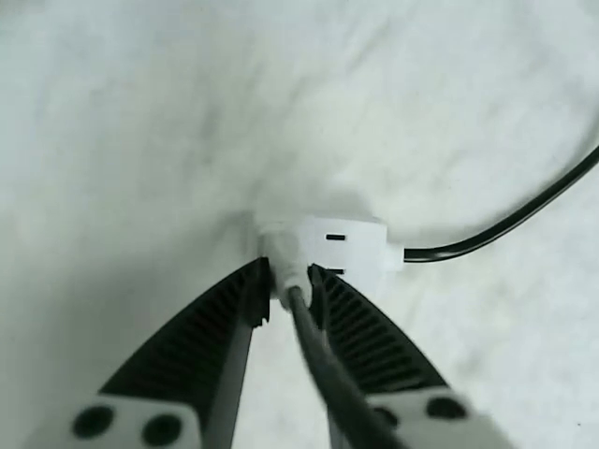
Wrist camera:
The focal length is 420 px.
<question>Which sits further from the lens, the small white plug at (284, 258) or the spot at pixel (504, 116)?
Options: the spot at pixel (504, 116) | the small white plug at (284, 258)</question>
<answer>the spot at pixel (504, 116)</answer>
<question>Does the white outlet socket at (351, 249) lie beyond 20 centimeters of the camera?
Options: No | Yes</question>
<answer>No</answer>
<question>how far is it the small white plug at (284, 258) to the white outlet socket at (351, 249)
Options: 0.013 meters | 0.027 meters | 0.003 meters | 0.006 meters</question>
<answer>0.027 meters</answer>
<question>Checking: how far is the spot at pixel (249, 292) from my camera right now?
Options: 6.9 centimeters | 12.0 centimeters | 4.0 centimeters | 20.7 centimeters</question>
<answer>12.0 centimeters</answer>
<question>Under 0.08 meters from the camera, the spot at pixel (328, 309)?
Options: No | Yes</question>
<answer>No</answer>
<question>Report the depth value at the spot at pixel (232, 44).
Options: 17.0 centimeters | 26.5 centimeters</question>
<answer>17.0 centimeters</answer>
